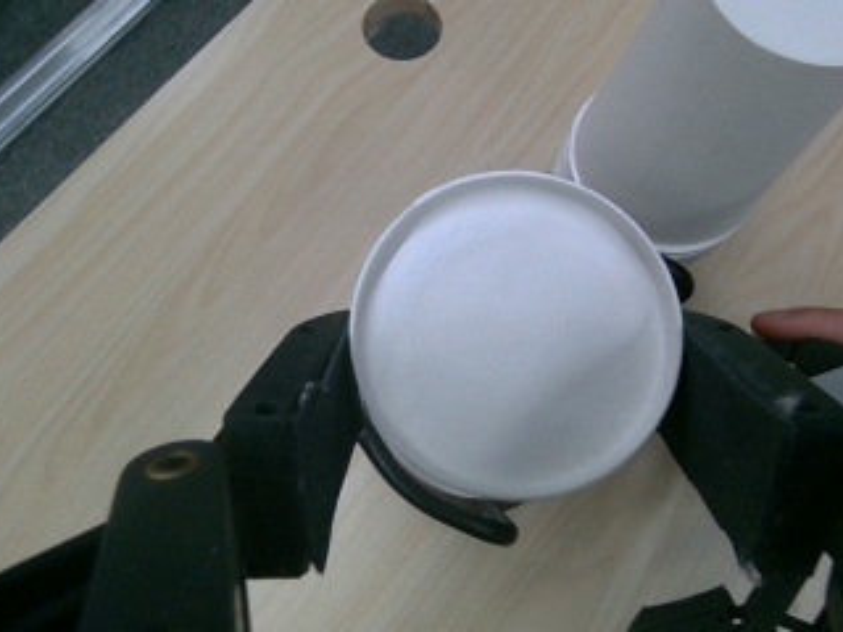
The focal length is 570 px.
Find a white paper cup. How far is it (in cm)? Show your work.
Location: (515, 309)
Endpoints: (351, 335), (680, 335)
Apparent size = 680 − 351 = 329 px
Real size ≈ 5.2 cm
Distance from the camera = focal length × real size / apparent size = 570 × 5.2 / 329 = 9.0 cm
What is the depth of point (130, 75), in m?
1.052
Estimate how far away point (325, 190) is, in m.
0.328
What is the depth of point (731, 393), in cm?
7.9
